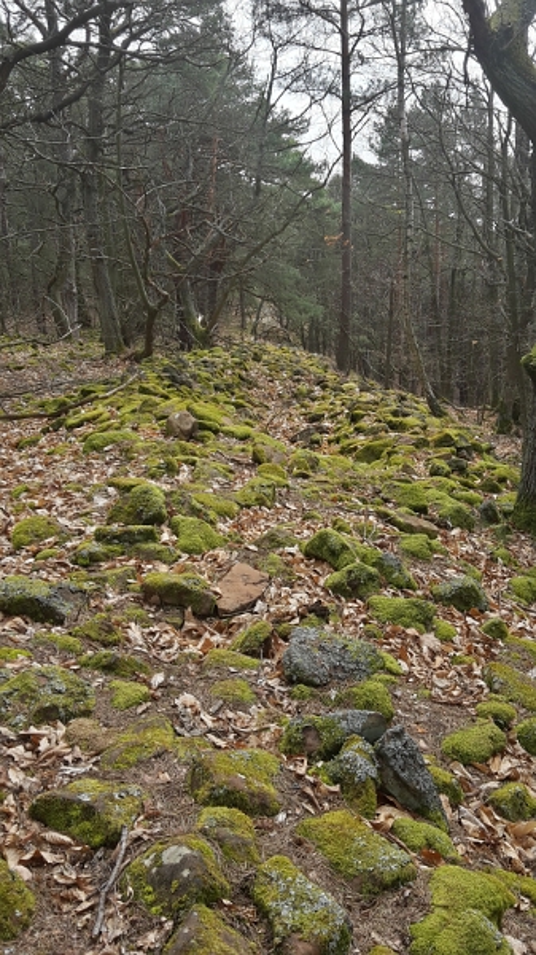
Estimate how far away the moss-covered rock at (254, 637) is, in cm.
452.7
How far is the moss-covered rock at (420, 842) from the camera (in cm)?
307.0
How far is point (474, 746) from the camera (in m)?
3.97
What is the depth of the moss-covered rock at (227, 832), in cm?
272.1
